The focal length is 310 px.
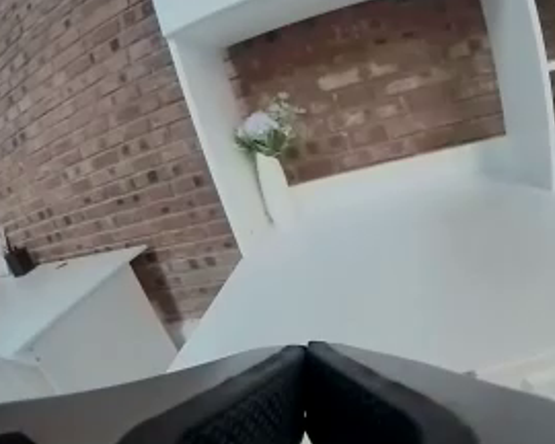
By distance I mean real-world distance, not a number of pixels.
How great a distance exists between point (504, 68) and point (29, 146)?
1667mm

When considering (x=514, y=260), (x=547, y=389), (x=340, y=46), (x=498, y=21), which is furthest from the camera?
(x=340, y=46)

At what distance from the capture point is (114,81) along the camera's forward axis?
3.036 feet

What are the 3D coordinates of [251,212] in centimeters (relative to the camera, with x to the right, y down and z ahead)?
(-6.4, -2.2, 76.9)

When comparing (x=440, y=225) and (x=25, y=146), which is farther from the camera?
(x=25, y=146)

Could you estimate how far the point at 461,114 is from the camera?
2.370ft

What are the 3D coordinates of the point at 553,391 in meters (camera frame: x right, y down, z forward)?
(0.326, 0.219, 0.272)

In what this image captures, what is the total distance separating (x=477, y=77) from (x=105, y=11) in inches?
45.91

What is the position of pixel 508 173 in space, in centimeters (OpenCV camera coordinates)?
(56.8, -11.0, 63.7)

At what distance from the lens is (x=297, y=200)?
0.856m

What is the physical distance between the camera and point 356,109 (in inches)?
31.07

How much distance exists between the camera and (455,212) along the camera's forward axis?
0.572m

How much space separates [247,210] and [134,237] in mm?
623

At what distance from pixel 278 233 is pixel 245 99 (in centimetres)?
39.4

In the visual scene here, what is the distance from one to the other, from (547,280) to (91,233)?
141.7 cm

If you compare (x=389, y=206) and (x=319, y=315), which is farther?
(x=389, y=206)

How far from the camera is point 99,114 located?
98.4cm

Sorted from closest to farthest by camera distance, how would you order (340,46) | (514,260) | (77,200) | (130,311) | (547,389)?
(547,389)
(514,260)
(340,46)
(130,311)
(77,200)

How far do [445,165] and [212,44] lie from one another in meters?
0.671

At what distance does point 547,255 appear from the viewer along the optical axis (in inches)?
14.02

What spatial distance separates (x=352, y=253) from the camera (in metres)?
0.573

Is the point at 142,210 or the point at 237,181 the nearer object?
the point at 237,181

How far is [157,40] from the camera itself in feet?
2.759
